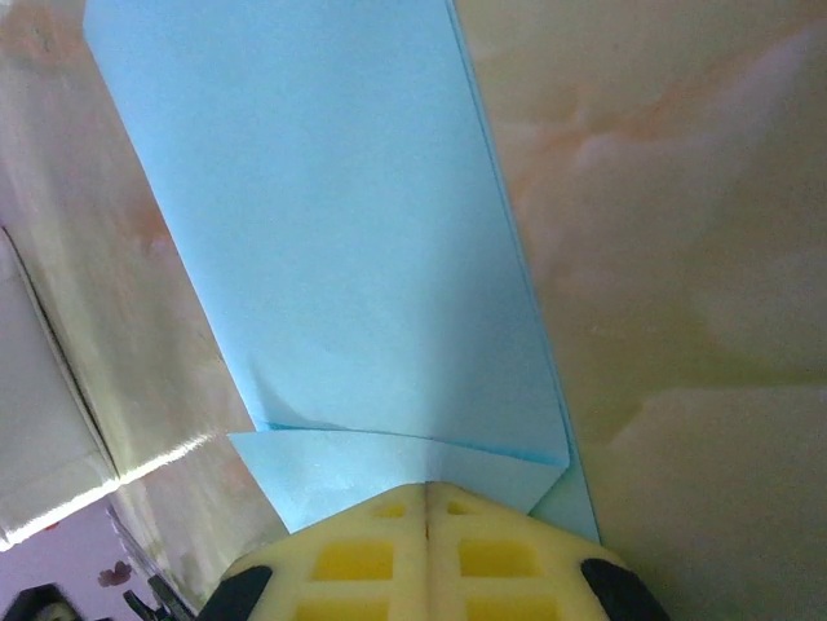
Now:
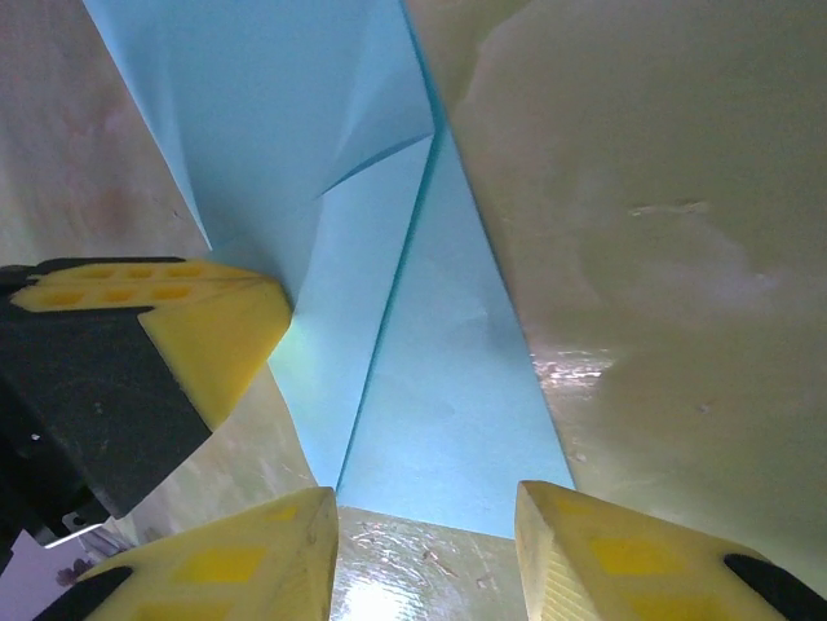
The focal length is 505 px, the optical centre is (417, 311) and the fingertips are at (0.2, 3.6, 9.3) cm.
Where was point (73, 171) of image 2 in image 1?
[121, 267]
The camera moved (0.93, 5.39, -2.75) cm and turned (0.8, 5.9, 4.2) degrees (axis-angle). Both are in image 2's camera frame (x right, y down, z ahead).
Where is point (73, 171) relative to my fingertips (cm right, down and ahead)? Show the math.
Same point in image 1: (121, 267)
Lens distortion: small
Corrected for the turn = (121, 267) rotated by (-0.8, -5.9, -4.2) degrees = (44, 297)
Parallax in y = 297 − 171 = 126 px
Pixels from centre = 297 − 311 = -14 px
Depth = (focal length × move down − pixels from centre × move ahead) / parallax = (505 × 5.39 − (-14) × (-2.75)) / 126 = (2721.95 − 38.5) / 126 = 2683.45 / 126 = 21.3 cm
Right of the camera ≈ -14.7 cm
Down from the camera ≈ -6.0 cm
Offset = (right, down, depth) − fingertips = (-14.7, -6.0, 21.3) − (0.2, 3.6, 9.3) = (-14.9, -9.6, 12.0) cm
Would the fingertips close on that exact spot? no
